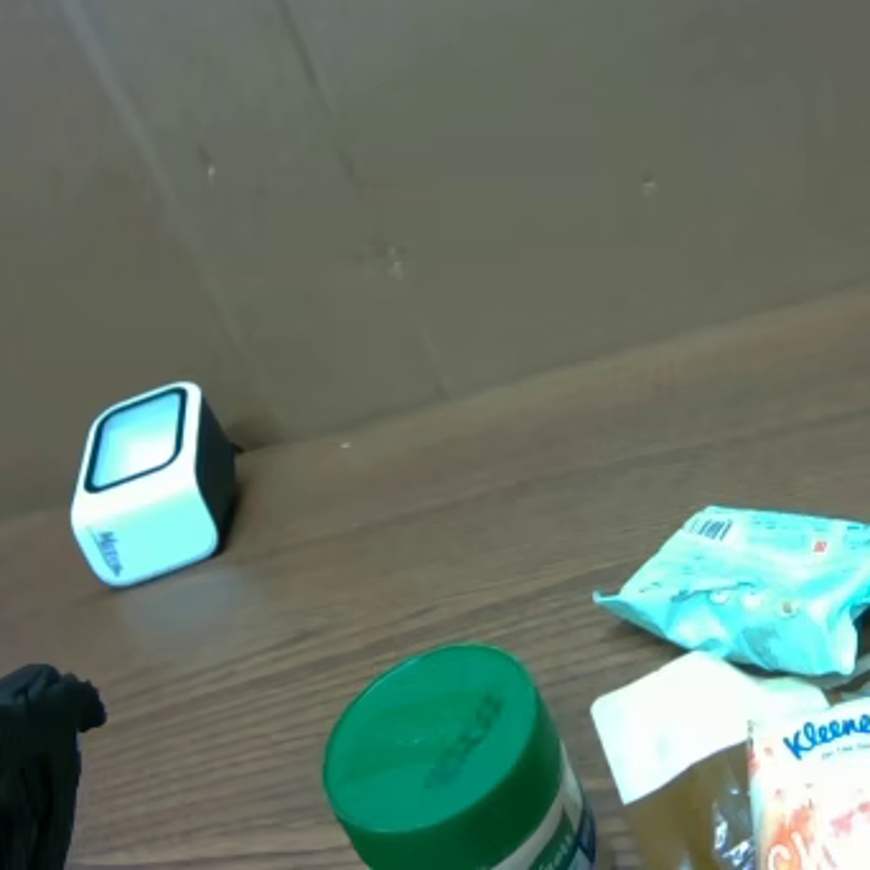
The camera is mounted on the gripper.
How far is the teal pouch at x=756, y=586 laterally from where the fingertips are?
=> 3.7 inches to the right
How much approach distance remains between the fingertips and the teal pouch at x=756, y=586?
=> about 7.4 inches
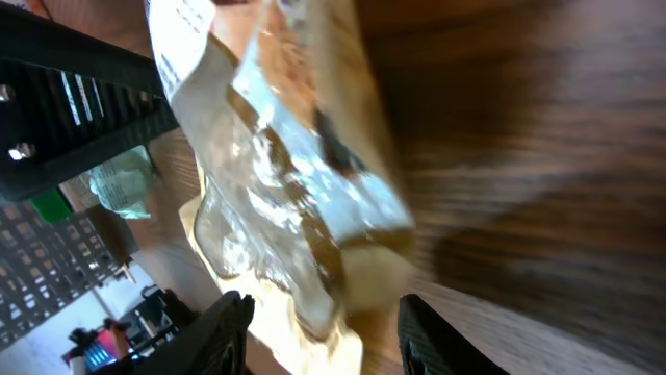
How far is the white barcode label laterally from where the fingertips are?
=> 1.6 inches to the left
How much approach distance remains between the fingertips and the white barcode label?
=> about 1.2 inches
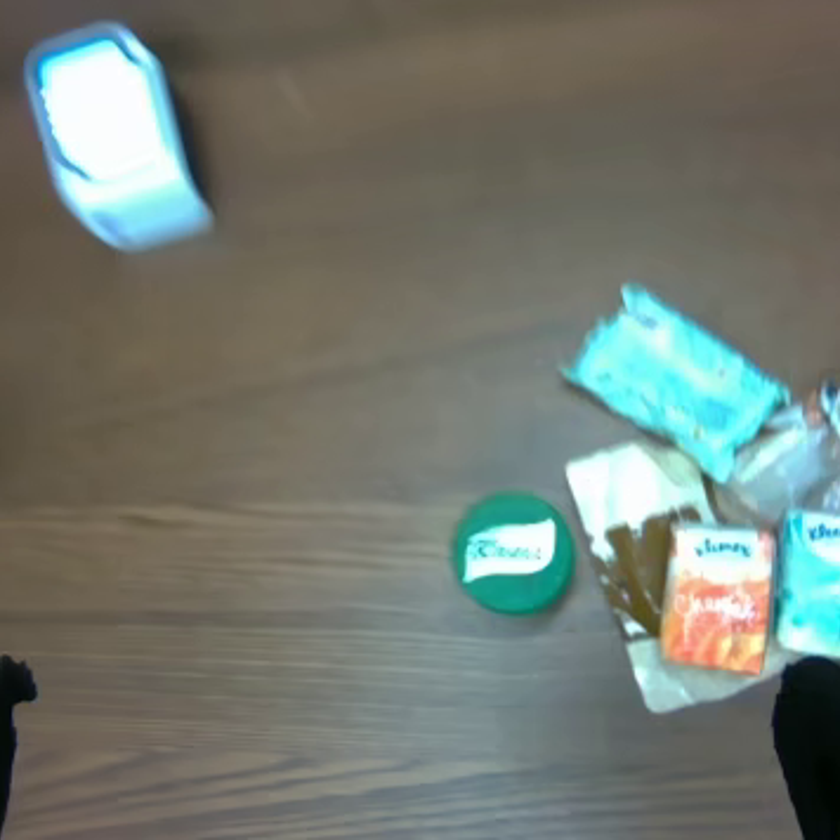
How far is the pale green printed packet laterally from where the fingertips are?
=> 5.7 inches to the right
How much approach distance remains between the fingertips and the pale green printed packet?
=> about 14.8 inches
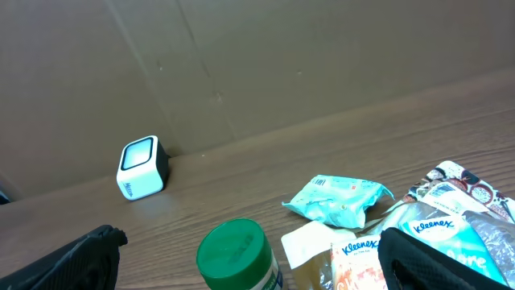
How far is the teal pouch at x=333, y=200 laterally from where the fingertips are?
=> 3.7 inches to the right
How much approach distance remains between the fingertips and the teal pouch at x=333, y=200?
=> about 7.3 inches
